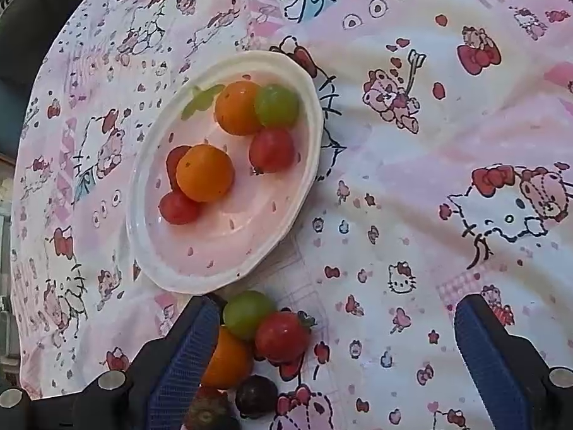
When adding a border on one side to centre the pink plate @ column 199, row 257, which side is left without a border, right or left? right
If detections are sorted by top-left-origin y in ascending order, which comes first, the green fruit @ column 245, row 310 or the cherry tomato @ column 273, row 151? the cherry tomato
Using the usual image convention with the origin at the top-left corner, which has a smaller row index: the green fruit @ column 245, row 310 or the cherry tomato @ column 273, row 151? the cherry tomato
